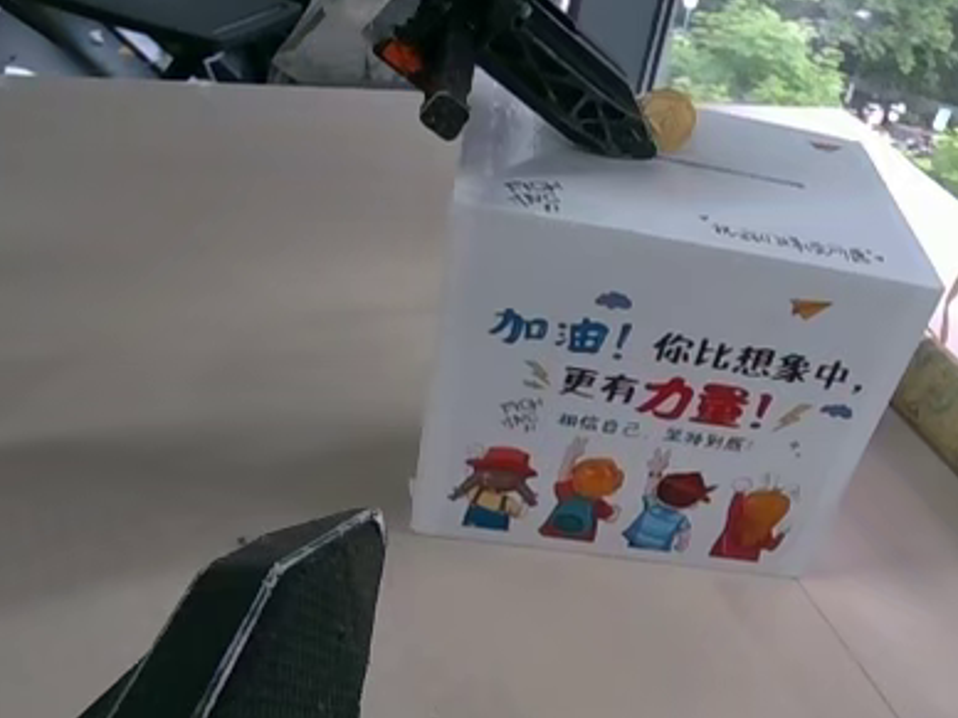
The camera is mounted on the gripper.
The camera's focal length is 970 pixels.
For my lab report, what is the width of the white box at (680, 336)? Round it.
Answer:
Approx. 0.17 meters
